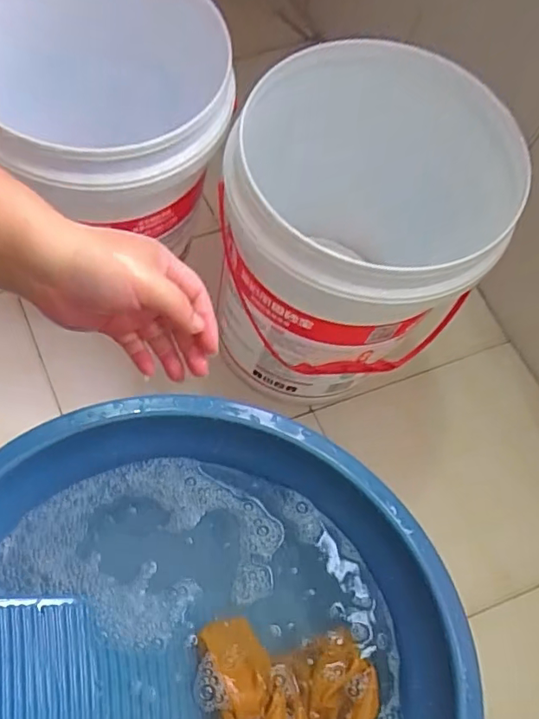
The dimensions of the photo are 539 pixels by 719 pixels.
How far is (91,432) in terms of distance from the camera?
18.68 inches

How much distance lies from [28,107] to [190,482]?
53.4 centimetres

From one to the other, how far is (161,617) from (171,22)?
0.640 m

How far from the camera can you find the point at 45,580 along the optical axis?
434 millimetres

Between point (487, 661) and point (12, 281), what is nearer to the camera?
point (12, 281)

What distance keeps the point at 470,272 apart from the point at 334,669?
0.369 metres

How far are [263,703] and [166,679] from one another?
0.296 ft

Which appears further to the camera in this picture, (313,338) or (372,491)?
(313,338)

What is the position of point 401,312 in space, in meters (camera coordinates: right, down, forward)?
(0.112, -0.027, 0.543)

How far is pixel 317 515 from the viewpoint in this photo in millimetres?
527

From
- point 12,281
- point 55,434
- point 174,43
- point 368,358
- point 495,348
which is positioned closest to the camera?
point 12,281

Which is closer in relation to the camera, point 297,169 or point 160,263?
point 160,263

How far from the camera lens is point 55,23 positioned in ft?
2.210

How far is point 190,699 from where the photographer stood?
0.408 meters

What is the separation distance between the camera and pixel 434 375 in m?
0.782

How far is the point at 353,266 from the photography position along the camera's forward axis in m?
0.497

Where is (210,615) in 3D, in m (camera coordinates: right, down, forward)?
(-0.052, 0.242, 0.452)

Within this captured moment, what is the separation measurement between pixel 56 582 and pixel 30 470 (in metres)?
0.110

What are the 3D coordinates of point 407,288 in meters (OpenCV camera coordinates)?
(0.108, -0.044, 0.510)

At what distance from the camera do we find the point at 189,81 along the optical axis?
752 millimetres

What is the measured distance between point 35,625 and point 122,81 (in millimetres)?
648

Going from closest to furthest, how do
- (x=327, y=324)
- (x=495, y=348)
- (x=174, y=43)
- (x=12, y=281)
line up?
(x=12, y=281), (x=327, y=324), (x=174, y=43), (x=495, y=348)

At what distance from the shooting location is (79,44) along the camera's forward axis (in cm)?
69.5
